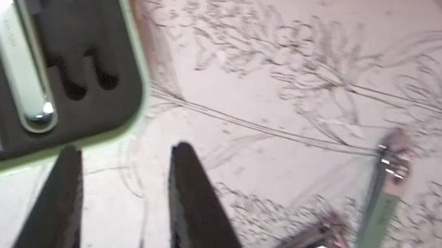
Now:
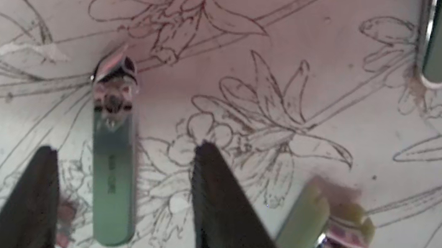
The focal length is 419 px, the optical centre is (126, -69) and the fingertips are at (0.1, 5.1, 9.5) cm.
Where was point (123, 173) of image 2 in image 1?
[374, 215]
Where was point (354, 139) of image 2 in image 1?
out of view
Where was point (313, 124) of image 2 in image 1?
out of view
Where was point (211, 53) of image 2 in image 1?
out of view
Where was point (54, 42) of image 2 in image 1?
[359, 125]
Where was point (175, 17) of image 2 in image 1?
[429, 131]
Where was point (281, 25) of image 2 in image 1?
out of view
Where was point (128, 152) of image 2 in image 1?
[384, 204]
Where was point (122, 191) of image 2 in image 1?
[372, 227]
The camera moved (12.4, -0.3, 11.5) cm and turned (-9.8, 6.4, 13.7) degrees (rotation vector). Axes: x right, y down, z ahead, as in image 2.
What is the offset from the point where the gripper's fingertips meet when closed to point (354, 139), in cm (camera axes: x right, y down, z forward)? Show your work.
Same point in image 1: out of view, so can't triangulate
Depth ≈ 12.8 cm
Right of the camera ≈ 7.0 cm
Down from the camera ≈ 5.9 cm
From the fingertips = (right, down, depth) - fingertips = (7.0, 5.9, 12.8) - (0.1, 5.1, 9.5) = (6.9, 0.8, 3.3) cm
Between the fingers? no
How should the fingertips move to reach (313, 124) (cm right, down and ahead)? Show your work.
Same point in image 1: out of view, so can't triangulate
Depth ≈ 12.6 cm
Right of the camera ≈ 5.6 cm
Down from the camera ≈ 5.4 cm
From the fingertips = (right, down, depth) - fingertips = (5.6, 5.4, 12.6) - (0.1, 5.1, 9.5) = (5.5, 0.3, 3.1) cm
Between the fingers? no
